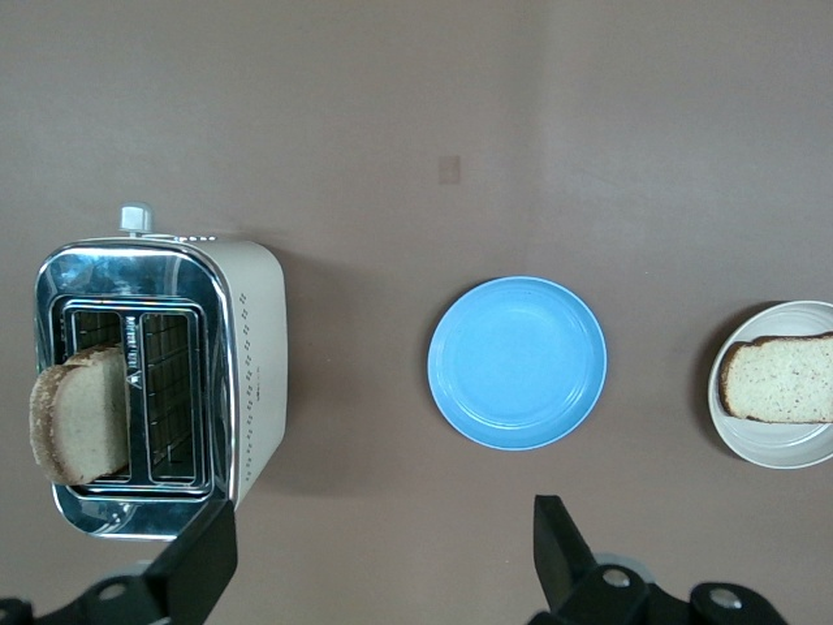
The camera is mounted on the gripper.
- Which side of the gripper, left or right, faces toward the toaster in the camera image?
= left
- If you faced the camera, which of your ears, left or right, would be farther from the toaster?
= left
